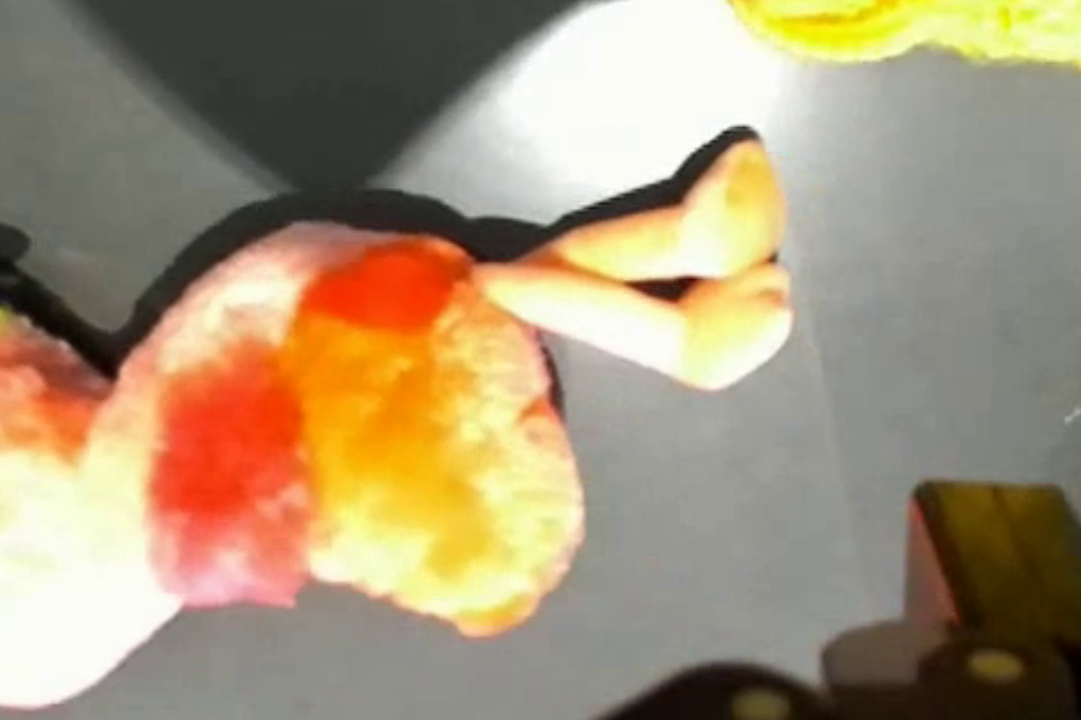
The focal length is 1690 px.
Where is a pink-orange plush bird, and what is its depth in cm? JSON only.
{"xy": [313, 442], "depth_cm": 36.2}
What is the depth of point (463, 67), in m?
0.403
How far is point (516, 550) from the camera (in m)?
0.371
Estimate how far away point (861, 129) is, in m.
0.415
